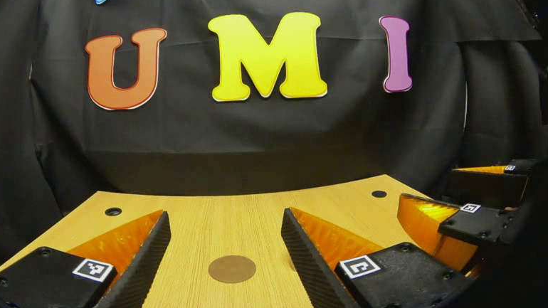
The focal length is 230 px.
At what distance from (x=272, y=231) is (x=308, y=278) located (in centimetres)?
42.9

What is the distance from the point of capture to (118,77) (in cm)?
53.5

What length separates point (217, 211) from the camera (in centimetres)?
58.2

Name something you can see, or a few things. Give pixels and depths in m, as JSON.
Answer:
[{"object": "round flat brown coaster", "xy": [232, 269], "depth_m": 0.376}, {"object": "light wooden bench", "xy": [202, 222], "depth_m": 0.522}]

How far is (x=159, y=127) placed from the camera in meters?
0.591

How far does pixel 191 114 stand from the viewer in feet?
1.984

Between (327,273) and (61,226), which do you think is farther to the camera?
(61,226)

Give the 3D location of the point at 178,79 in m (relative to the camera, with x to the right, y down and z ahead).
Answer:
(-0.271, -0.242, 0.578)

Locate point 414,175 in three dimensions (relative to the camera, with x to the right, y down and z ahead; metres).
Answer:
(0.581, 0.120, 0.807)

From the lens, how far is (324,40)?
1.976 feet

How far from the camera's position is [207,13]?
1.740 ft

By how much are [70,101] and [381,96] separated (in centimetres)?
102.6

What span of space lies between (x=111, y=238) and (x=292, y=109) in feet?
1.994

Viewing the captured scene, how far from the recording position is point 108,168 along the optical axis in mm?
581

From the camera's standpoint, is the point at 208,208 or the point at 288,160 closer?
the point at 208,208

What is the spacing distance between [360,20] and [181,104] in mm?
666

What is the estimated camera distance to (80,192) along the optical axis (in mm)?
579

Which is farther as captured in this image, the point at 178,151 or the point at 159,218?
the point at 178,151
